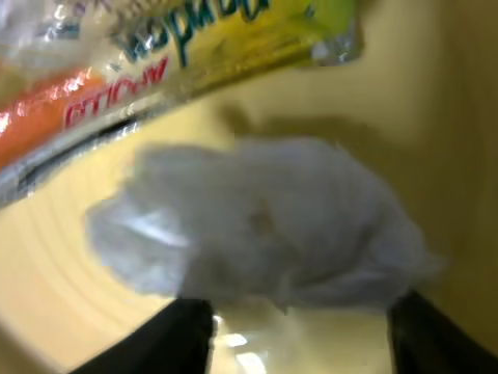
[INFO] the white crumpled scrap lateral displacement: 0.007 m left.
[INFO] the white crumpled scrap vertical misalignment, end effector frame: 0.027 m up.
